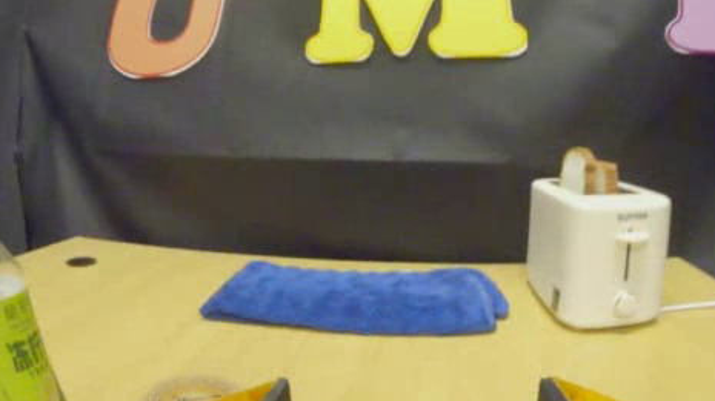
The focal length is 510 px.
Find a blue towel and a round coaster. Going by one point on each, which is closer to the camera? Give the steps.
Blue towel: pixel (400, 301), depth ≈ 62.5 cm
Round coaster: pixel (182, 394), depth ≈ 38.3 cm
Comparison: 38.3 < 62.5
Closer: round coaster
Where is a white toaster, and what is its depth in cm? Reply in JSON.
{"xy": [598, 232], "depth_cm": 51.4}
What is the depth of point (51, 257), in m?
0.762
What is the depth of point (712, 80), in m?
0.659
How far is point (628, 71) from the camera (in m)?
0.692
